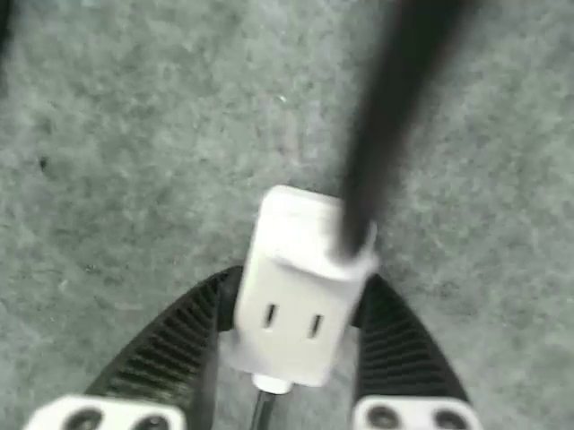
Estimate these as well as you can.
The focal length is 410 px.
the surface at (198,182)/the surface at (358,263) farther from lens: The surface at (198,182)
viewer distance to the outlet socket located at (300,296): 11.2 cm
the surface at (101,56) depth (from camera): 12.7 cm
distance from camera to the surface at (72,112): 13.0 cm
